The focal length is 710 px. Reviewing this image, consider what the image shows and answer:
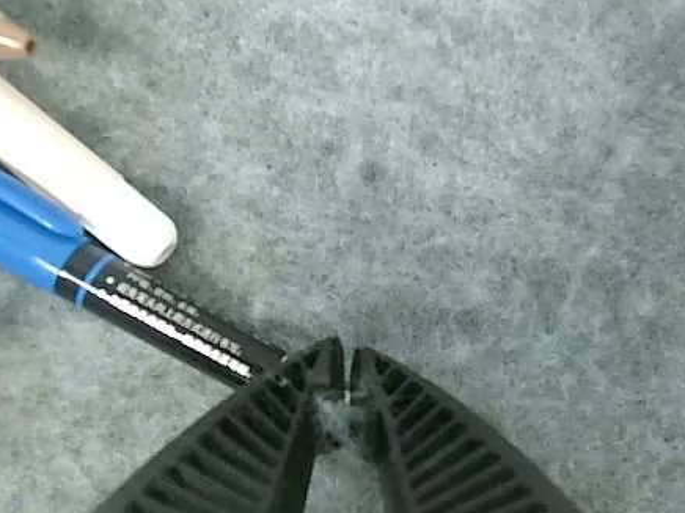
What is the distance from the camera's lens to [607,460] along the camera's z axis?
138 mm

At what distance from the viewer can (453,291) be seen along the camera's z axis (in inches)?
5.59

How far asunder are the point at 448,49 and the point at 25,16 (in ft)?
0.282

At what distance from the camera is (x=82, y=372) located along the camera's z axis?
0.141 m

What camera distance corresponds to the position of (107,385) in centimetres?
14.1

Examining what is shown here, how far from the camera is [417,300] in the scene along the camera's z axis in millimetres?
142

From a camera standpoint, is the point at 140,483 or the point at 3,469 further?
the point at 3,469

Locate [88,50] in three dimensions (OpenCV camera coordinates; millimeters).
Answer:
(-51, -41, 147)

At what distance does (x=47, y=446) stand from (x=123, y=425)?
14 millimetres

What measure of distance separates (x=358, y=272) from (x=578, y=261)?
0.045m

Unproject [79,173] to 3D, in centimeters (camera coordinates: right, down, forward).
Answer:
(-4.9, -1.6, 13.8)

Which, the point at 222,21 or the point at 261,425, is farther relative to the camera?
the point at 222,21

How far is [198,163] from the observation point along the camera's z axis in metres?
0.145

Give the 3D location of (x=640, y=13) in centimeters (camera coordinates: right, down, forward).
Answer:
(6.4, -5.3, 14.8)

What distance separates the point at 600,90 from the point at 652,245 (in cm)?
3.5

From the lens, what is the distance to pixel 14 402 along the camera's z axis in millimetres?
141

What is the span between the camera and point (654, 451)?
13.8cm

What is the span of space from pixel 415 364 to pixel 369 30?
0.230ft

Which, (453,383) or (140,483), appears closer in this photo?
(140,483)

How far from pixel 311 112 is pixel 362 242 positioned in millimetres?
29

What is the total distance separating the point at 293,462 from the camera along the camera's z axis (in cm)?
10.5
